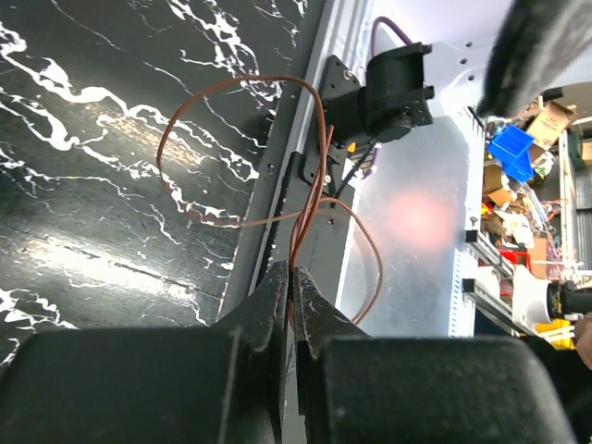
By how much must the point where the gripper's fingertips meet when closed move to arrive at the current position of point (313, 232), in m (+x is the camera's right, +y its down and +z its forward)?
(0.021, -0.010, 0.297)

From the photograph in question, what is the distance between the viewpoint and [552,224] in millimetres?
3241

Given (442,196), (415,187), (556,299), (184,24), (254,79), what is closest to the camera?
(184,24)

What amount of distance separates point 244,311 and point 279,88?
0.395 meters

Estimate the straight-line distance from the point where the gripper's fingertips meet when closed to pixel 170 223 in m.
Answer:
0.211

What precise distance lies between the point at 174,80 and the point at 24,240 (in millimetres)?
190

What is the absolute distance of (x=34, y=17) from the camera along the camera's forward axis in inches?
10.49

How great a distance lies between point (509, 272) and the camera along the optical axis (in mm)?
902

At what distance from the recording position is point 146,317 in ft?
0.995

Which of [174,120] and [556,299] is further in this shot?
[556,299]

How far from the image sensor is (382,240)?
1.838 feet

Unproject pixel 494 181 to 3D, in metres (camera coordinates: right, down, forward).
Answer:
(1.513, -0.335, 2.747)

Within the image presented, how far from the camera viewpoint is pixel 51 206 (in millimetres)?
263

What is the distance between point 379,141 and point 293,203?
126 mm

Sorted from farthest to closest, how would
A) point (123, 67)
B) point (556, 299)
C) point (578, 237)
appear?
point (578, 237)
point (556, 299)
point (123, 67)

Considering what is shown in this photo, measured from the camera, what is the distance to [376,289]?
538mm

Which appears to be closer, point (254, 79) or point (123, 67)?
point (123, 67)

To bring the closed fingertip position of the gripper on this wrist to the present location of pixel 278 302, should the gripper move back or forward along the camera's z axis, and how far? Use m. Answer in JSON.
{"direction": "back", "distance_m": 0.049}

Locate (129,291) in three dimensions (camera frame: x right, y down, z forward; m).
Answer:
(-0.138, 0.055, 0.296)

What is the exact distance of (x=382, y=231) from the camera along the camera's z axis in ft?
1.845

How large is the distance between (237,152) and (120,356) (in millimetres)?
368

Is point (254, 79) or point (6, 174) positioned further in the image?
point (254, 79)

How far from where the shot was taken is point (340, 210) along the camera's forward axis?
19.14 inches

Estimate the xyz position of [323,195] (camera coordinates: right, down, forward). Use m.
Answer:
(0.033, -0.038, 0.463)

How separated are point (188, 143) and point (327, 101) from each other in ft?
0.686

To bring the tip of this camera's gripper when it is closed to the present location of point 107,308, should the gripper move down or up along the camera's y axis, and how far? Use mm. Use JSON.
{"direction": "down", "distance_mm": 46}

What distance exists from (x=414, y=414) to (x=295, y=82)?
0.466 metres
